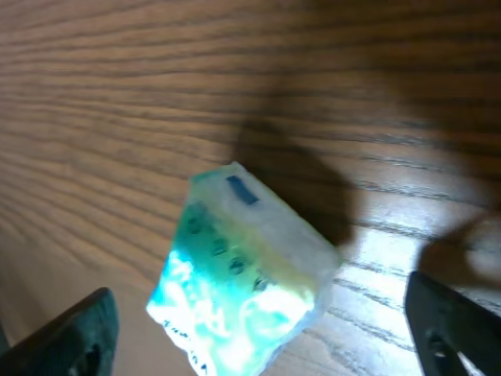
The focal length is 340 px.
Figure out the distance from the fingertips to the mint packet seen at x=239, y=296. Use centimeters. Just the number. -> 0.7
